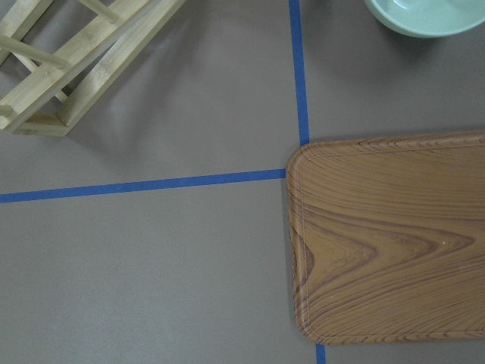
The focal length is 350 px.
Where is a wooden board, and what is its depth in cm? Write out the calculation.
Position in the image: (388, 211)
Endpoints: (385, 139), (394, 341)
Span in the image = √((394 − 385)² + (341 − 139)²) = 202 px
Actual span ≈ 21.4 cm
Depth = focal length × actual span ÷ span in the image = 350 × 21.4 ÷ 202 = 37.1 cm
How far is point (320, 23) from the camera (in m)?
0.353
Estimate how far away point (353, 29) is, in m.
0.351
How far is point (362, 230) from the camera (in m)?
0.363
